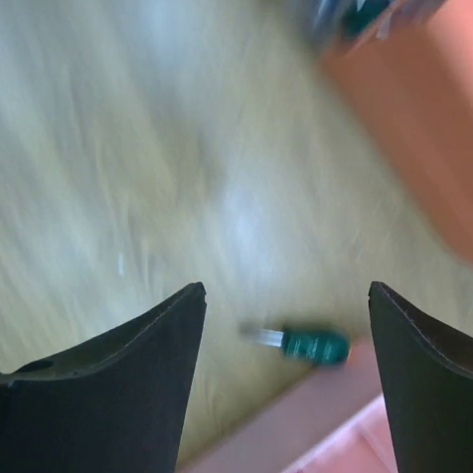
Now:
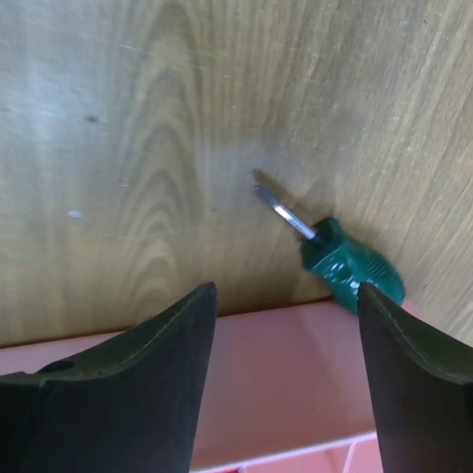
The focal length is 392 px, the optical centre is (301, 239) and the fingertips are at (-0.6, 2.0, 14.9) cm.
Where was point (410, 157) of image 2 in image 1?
[305, 275]
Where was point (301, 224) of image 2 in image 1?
[270, 333]
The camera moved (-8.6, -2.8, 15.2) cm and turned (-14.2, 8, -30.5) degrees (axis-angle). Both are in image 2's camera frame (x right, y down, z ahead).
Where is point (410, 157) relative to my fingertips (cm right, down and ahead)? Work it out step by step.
Same point in image 1: (305, 275)
Lens distortion: small
Corrected for the turn = (305, 275) rotated by (14.2, -8, 30.5) degrees = (259, 164)
Disparity in x = 259 − 410 = -151 px
Pixels from centre = 259 − 301 = -42 px
Depth = (focal length × move right − pixels from centre × move ahead) ÷ disparity = (392 × (-8.6) − (-42) × 15.2) ÷ (-151) = (-3371.2 − (-638.4)) ÷ (-151) = -2732.8 ÷ (-151) = 18.1 cm
Right of the camera = (x − centre x) × depth ÷ focal length = (410 − 301) × 18.1 ÷ 392 = 5.0 cm
Down from the camera = (y − centre y) × depth ÷ focal length = (157 − 239) × 18.1 ÷ 392 = -3.8 cm
From the fingertips = (right, down, depth) − fingertips = (5.0, -3.8, 18.1) − (-0.6, 2.0, 14.9) = (5.6, -5.8, 3.2) cm
Between the fingers? no
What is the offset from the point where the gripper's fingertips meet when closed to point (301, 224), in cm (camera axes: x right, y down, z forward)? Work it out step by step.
Same point in image 1: (270, 333)
Lens distortion: small
Corrected for the turn = (270, 333) rotated by (14.2, -8, 30.5) degrees = (199, 196)
Disparity in x = 199 − 301 = -102 px
Pixels from centre = 199 − 301 = -102 px
Depth = (focal length × move right − pixels from centre × move ahead) ÷ disparity = (392 × (-8.6) − (-102) × 15.2) ÷ (-102) = (-3371.2 − (-1550.4)) ÷ (-102) = -1820.8 ÷ (-102) = 17.9 cm
Right of the camera = (x − centre x) × depth ÷ focal length = (301 − 301) × 17.9 ÷ 392 = 0.0 cm
Down from the camera = (y − centre y) × depth ÷ focal length = (224 − 239) × 17.9 ÷ 392 = -0.7 cm
From the fingertips = (right, down, depth) − fingertips = (0.0, -0.7, 17.9) − (-0.6, 2.0, 14.9) = (0.6, -2.7, 3.0) cm
Between the fingers? no
